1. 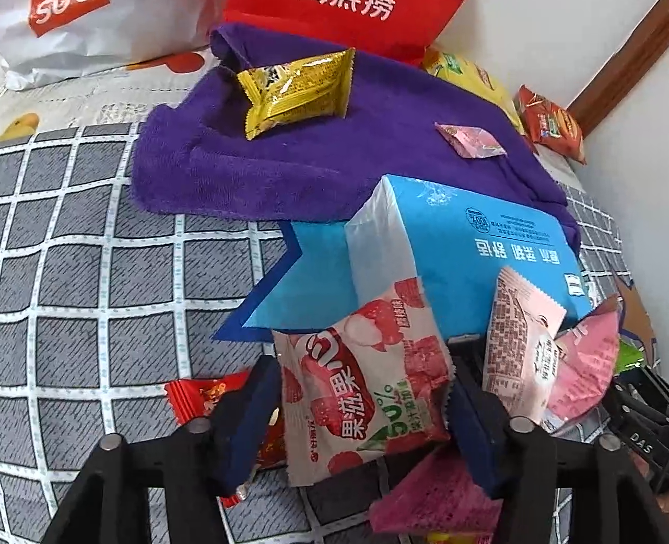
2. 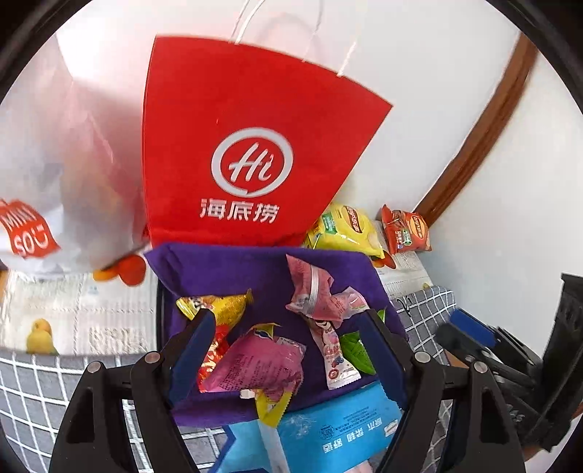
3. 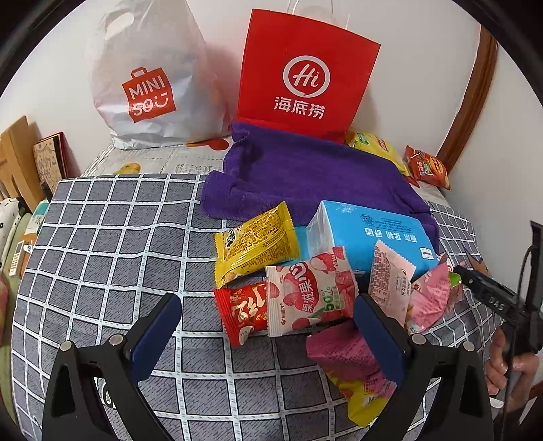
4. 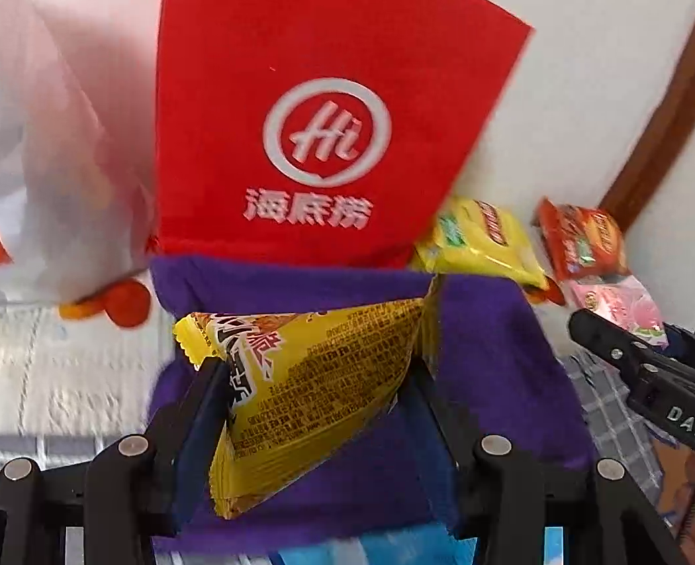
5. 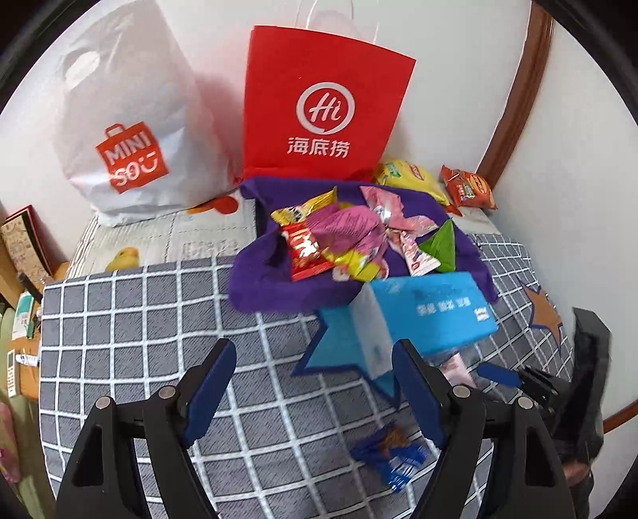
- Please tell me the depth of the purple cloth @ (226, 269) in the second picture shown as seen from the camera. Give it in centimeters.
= 29.6
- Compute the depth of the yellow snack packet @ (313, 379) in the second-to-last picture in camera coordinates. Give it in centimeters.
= 10.2
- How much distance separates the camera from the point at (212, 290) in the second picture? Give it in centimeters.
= 27.6
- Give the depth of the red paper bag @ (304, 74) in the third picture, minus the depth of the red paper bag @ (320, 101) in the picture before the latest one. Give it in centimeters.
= 4.3
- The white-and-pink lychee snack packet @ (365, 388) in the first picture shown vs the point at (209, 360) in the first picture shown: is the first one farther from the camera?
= No.
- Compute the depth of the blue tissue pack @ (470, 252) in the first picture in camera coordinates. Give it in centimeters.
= 14.1
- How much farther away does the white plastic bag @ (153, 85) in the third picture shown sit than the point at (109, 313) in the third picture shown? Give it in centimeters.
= 8.7
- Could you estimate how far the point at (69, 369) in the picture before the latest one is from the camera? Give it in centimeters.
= 24.7
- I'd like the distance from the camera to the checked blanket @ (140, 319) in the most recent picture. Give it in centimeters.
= 20.9
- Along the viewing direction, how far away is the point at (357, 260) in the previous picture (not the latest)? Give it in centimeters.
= 35.7
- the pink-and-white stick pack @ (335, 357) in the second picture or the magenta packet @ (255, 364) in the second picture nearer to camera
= magenta packet
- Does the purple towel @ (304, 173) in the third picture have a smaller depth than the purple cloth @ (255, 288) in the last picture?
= No.
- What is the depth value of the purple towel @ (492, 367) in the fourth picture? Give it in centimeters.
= 36.5
